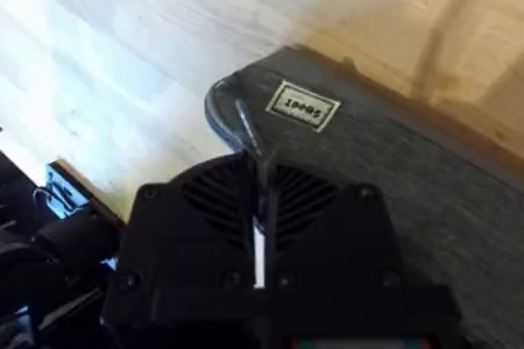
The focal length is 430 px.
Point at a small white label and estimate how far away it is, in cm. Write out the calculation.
Pixel: (303, 108)
Edge pixels: (274, 94), (332, 118)
Span in the image = sqrt((332 - 274)^2 + (118 - 94)^2) = 63 px
Real span ≈ 3.4 cm
Depth = focal length * real span / span in the image = 430 * 3.4 / 63 = 23.2 cm
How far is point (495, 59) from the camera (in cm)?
20.9
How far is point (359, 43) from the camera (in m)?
0.246
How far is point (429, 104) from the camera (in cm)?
23.4
